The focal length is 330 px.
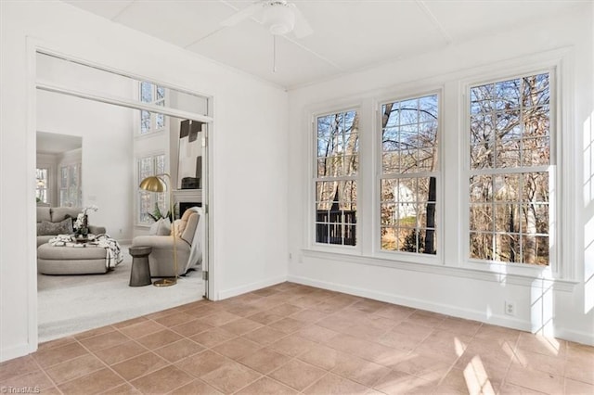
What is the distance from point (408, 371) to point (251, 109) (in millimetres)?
3468

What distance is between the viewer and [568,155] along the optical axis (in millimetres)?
2812

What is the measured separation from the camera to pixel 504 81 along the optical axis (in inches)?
126

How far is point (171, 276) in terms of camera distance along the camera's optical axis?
499 centimetres

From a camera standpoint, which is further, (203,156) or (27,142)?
(203,156)

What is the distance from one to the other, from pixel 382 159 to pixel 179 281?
11.0ft

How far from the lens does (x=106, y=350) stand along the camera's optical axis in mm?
2615

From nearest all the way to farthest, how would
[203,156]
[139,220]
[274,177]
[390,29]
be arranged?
[390,29] < [203,156] < [274,177] < [139,220]

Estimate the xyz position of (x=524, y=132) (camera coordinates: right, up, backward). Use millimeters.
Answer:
(2156, 619, -3104)

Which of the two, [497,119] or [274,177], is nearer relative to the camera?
[497,119]

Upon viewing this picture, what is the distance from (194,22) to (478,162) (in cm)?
309

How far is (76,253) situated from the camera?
4914 mm

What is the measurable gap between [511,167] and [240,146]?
3.02m

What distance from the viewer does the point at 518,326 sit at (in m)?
3.03

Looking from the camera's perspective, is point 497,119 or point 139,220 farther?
point 139,220

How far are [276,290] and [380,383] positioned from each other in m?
2.39

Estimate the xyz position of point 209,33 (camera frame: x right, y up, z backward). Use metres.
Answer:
(-0.87, 1.62, -3.25)

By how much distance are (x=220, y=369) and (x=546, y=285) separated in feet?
9.35

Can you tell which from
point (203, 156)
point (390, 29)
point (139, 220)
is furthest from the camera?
point (139, 220)

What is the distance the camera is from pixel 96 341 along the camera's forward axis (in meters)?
2.79

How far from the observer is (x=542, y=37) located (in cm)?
296

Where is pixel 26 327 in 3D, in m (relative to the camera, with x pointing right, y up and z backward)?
(-2.09, -1.01, -2.54)

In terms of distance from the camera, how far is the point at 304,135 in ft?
15.5
